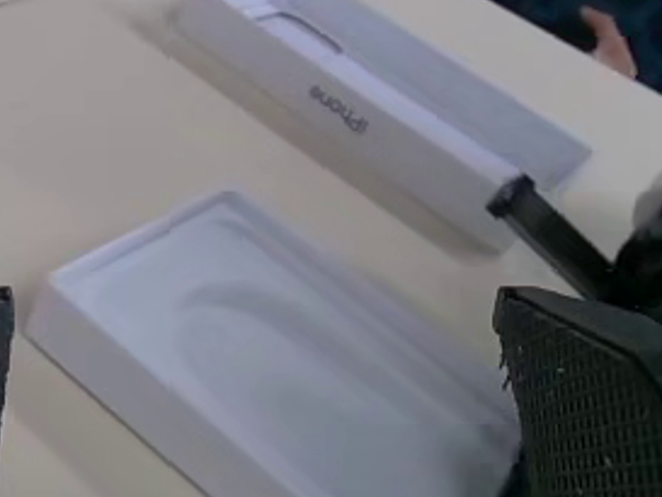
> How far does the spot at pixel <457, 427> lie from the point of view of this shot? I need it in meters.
0.292 m
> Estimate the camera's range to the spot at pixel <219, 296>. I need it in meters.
0.289 m
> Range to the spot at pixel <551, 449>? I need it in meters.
0.097 m
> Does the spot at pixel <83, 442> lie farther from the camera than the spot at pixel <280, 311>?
nope
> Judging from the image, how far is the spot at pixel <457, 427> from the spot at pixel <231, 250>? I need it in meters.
0.087 m
